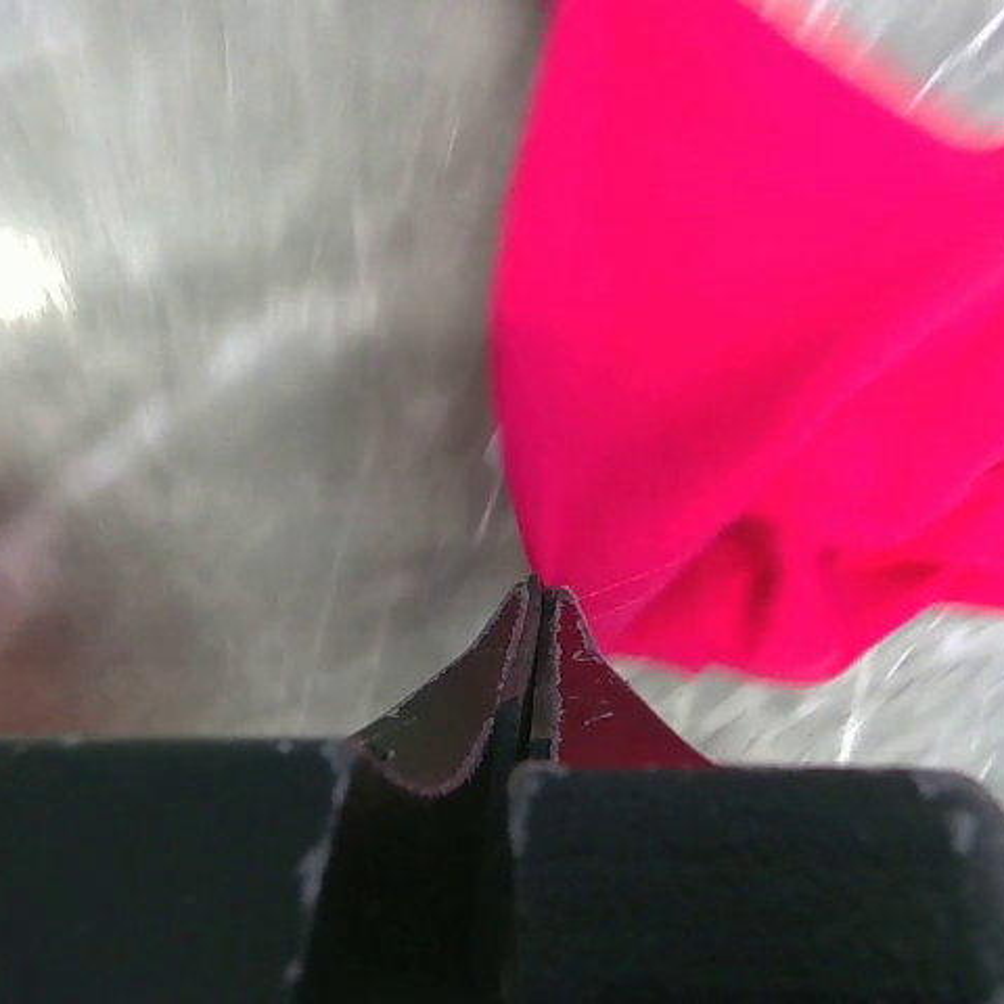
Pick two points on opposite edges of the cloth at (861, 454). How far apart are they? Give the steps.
Physical span ≈ 16.6 cm
Endpoints: (833, 674), (905, 120)
Span in the image = √((905 − 833)² + (674 − 120)²) = 559 px
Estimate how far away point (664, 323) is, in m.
0.21
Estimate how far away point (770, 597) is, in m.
0.22
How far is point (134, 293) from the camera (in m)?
0.17
